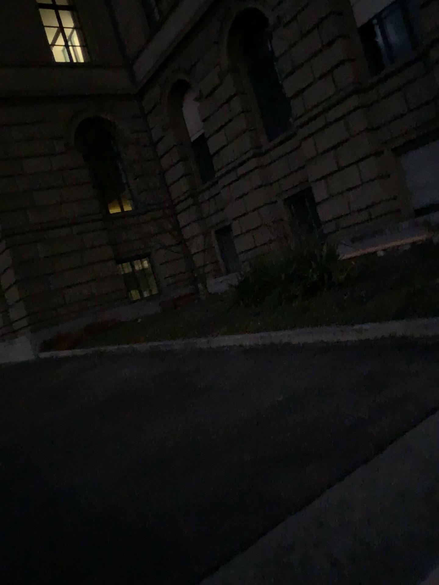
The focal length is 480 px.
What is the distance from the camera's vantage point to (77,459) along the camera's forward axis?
320 centimetres

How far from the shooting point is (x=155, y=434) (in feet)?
10.7

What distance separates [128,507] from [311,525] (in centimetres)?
95

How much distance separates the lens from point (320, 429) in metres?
2.49

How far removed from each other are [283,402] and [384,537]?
1662 millimetres

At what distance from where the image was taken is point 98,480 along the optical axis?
8.86 feet

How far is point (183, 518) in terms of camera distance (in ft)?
6.41

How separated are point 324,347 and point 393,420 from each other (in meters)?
2.12

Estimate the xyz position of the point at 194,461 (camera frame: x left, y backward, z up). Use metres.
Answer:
(0.13, -2.56, -0.93)

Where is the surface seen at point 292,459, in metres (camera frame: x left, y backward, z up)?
(-0.34, -2.22, -0.79)

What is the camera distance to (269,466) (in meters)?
2.22

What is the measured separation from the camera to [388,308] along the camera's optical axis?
4.41m

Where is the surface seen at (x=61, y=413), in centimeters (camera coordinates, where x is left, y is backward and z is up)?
(155, -479, -126)

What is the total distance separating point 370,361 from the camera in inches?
138

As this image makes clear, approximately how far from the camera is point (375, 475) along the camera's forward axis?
1.86 metres
